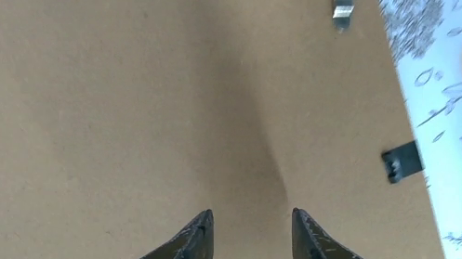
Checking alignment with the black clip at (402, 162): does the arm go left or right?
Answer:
right
